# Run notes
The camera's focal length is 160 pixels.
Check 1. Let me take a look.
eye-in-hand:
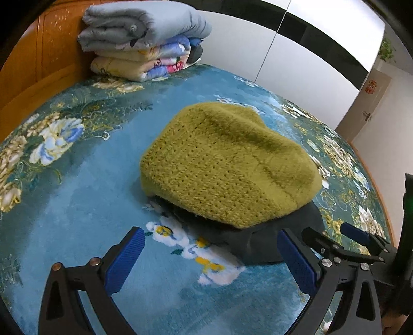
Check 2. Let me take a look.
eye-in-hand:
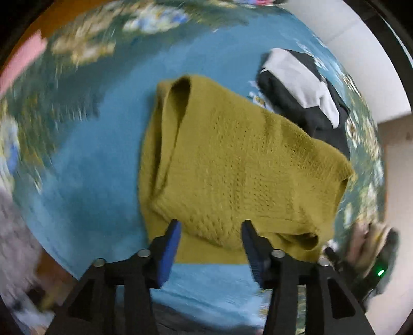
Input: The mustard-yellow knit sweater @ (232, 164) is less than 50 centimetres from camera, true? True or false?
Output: true
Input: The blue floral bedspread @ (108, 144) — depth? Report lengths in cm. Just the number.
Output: 21.1
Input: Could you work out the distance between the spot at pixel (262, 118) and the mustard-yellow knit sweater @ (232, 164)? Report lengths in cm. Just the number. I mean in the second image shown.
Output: 9.4
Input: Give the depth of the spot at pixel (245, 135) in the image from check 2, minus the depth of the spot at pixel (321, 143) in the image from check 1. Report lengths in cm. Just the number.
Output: -47.2
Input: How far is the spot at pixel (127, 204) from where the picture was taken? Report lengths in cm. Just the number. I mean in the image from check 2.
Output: 21.1
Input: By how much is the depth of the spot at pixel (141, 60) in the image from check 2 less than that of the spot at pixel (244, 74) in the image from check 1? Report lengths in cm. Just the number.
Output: 98.8
